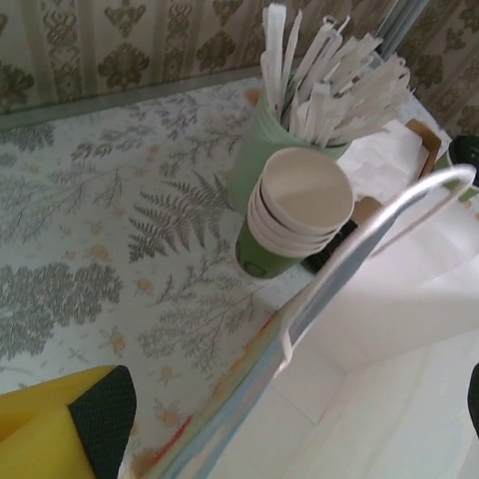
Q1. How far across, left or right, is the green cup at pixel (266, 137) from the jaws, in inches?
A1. 1.2 inches left

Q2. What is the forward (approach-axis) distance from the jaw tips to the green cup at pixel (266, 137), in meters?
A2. 0.322 meters

